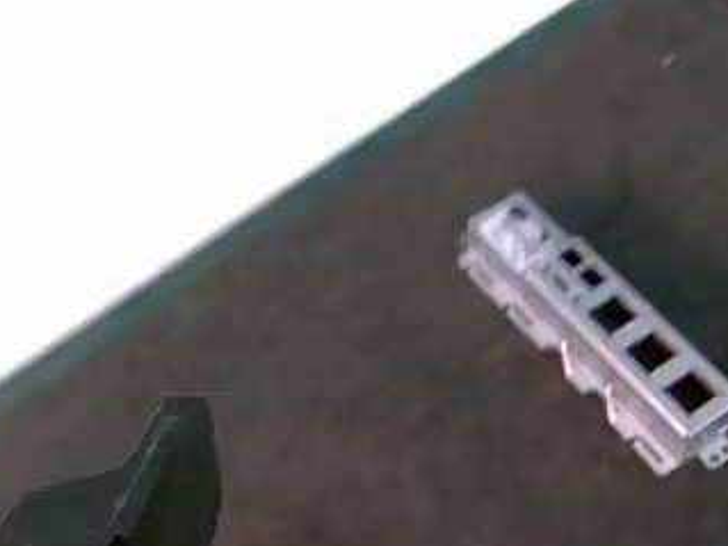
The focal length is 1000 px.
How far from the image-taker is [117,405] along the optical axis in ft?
1.20

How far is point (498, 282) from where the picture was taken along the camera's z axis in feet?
1.22

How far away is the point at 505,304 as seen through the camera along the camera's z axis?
37.4 cm

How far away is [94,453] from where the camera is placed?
1.165 ft
